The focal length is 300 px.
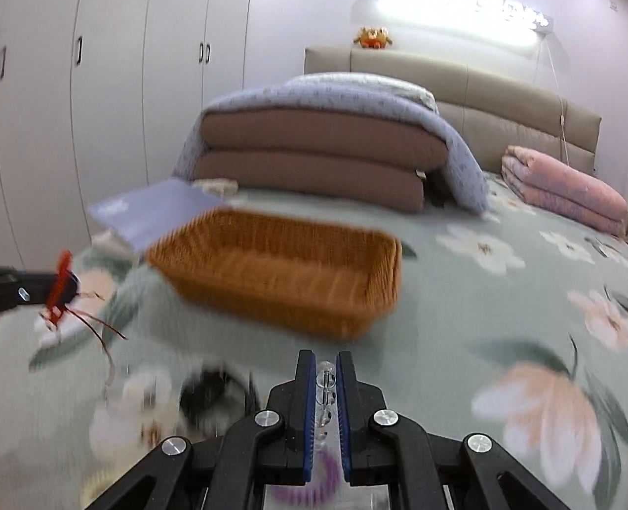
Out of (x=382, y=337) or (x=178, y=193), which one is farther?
(x=178, y=193)

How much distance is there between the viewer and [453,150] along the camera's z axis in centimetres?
62.7

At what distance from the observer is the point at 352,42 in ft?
5.121

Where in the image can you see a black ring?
(213,393)

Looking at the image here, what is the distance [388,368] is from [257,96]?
672 millimetres

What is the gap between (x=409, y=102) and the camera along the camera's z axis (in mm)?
618

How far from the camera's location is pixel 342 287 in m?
0.376

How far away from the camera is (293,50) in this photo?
1.687 metres

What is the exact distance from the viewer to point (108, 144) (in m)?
1.033

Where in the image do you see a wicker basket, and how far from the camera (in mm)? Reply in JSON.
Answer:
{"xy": [287, 274], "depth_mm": 392}

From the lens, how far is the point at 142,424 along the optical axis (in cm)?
19.4

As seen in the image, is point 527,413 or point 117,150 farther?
point 117,150

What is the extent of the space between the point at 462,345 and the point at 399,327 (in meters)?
0.077

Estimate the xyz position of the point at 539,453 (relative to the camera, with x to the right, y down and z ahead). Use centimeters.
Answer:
(19.9, 17.1, 16.7)

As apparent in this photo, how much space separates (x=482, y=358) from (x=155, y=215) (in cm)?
54.8

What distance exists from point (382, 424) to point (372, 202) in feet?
2.165

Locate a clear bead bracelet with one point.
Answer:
(325, 390)

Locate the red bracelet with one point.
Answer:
(61, 284)

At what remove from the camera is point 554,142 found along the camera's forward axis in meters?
1.253

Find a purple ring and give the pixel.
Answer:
[312,487]

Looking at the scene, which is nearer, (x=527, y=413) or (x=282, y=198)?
(x=527, y=413)

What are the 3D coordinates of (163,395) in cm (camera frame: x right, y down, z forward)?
(-13.5, 12.1, 22.4)
